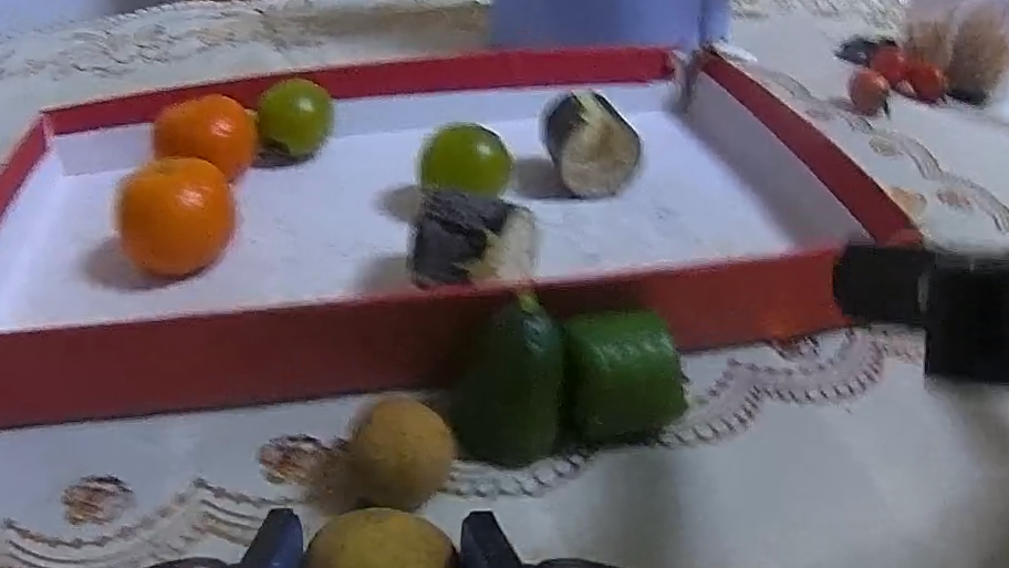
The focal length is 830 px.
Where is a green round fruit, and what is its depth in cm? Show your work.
Location: (294, 114)
Opposite edges: (257, 102), (330, 131)
Span in pixels = √((330 − 257)² + (131 − 102)²) = 79 px
Physical span ≈ 3.4 cm
Depth = focal length × physical span / span in pixels = 830 × 3.4 / 79 = 35.7 cm
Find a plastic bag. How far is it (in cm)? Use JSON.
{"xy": [976, 13], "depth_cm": 38.6}
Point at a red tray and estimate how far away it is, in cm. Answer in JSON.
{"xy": [319, 319], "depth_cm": 20.8}
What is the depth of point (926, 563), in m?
0.165
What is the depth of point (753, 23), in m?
0.556
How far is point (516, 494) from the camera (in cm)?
19.7
